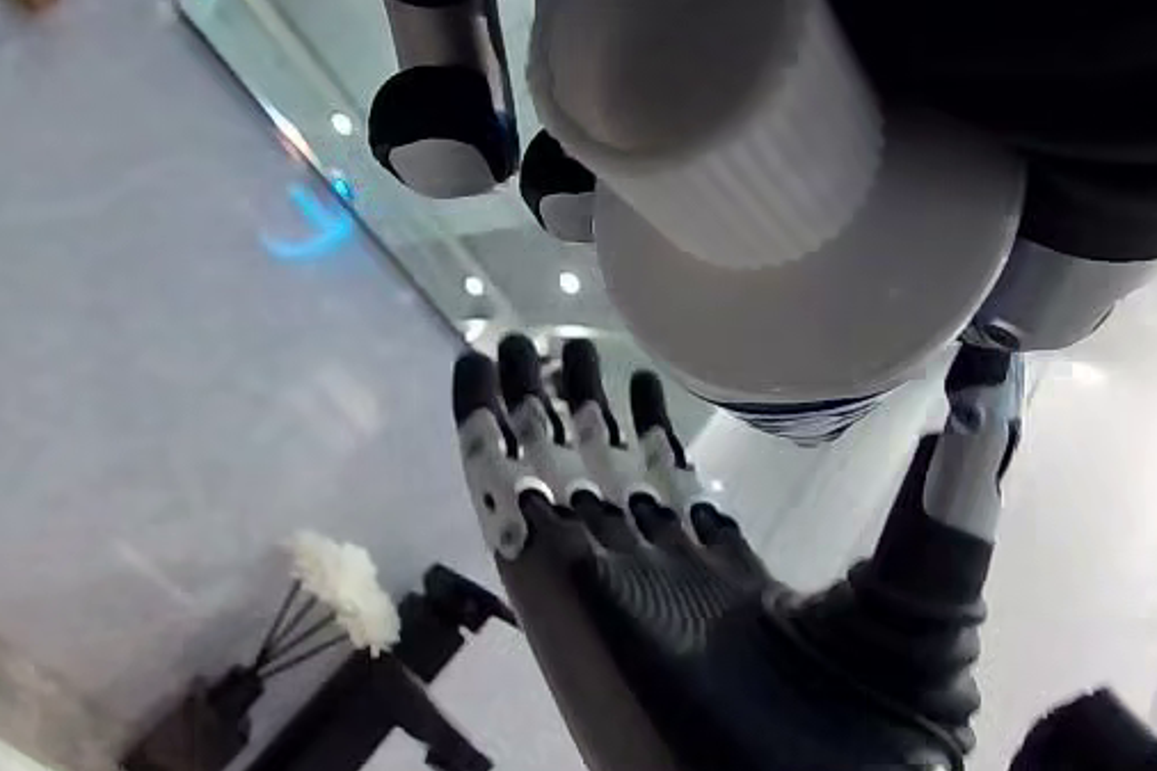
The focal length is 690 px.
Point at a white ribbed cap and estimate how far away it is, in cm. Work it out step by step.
Pixel: (696, 76)
Opposite edges: (571, 150), (832, 19)
Apparent size = √((832 - 571)² + (150 - 19)²) = 292 px
Physical size ≈ 2.4 cm
Distance from the camera = focal length × physical size / apparent size = 690 × 2.4 / 292 = 5.7 cm
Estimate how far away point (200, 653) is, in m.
0.528
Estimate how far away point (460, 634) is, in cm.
63.4
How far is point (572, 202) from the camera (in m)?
0.123
